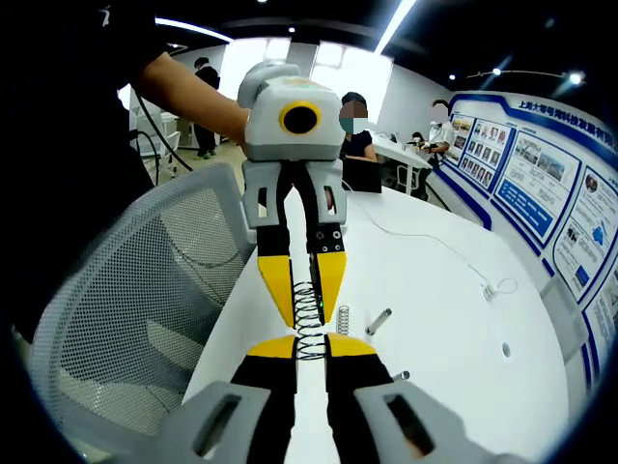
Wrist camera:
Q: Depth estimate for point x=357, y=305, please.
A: 31cm
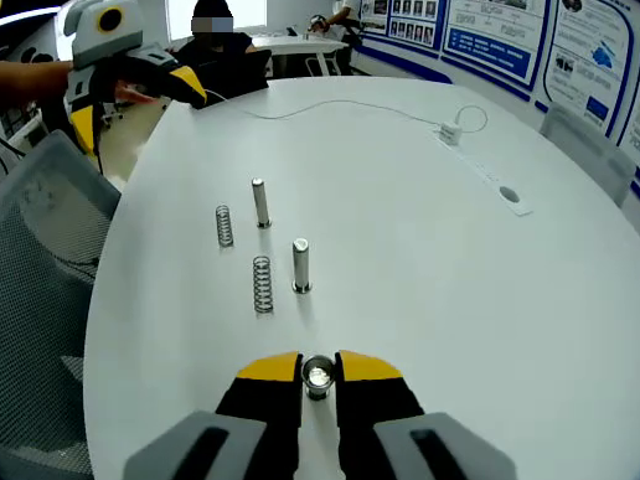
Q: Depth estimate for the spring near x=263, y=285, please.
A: 23cm
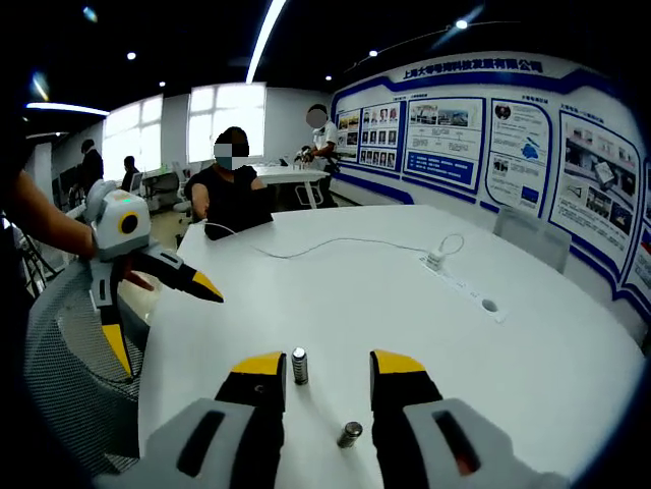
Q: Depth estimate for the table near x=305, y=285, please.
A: 39cm
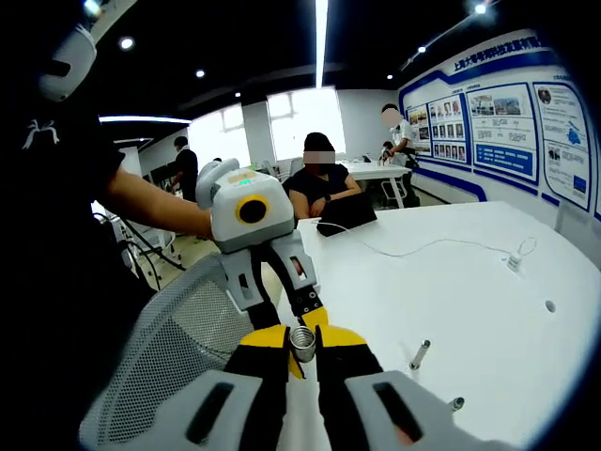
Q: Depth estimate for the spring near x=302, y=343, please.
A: 11cm
